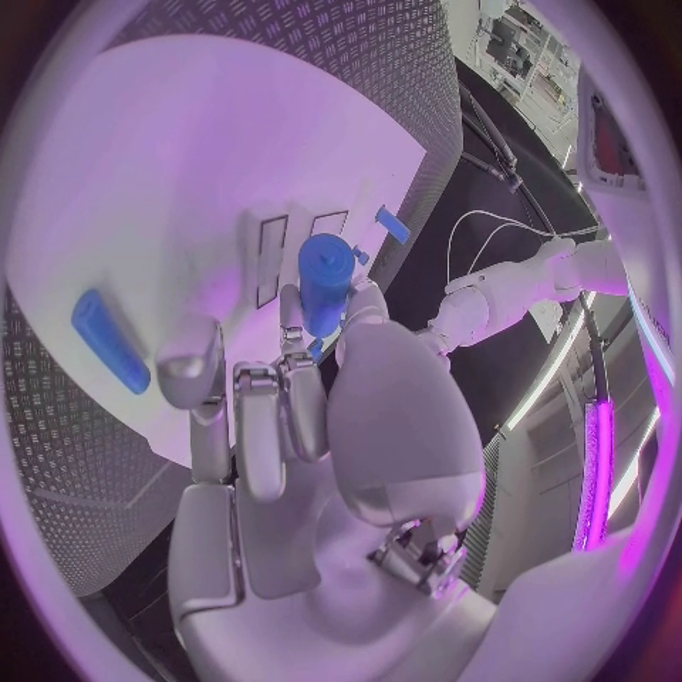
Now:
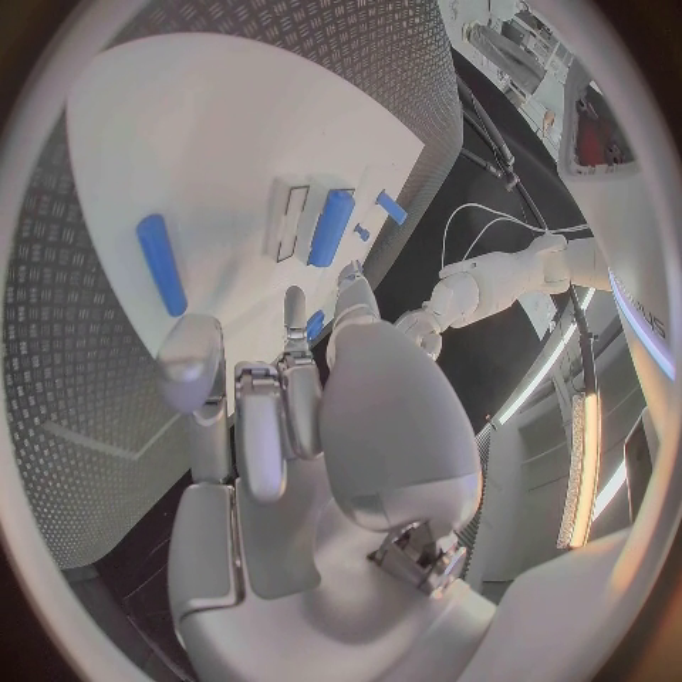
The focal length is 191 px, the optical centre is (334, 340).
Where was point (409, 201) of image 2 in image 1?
[410, 214]
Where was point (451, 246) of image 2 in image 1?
[455, 259]
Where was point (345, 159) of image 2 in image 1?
[335, 176]
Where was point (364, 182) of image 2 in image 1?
[360, 200]
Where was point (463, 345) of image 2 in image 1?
[472, 359]
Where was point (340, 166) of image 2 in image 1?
[329, 185]
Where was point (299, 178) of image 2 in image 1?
[274, 207]
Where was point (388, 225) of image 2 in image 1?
[387, 244]
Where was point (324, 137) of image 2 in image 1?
[305, 150]
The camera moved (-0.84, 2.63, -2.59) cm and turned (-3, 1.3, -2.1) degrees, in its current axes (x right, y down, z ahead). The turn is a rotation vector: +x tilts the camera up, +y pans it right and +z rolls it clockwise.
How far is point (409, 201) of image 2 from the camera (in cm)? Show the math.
In image 1: (410, 214)
Lens distortion: too large to triangulate
Estimated depth ≈ 37.9 cm
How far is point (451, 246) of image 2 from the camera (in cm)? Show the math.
In image 1: (455, 259)
Lens distortion: too large to triangulate
Estimated depth ≈ 64.0 cm
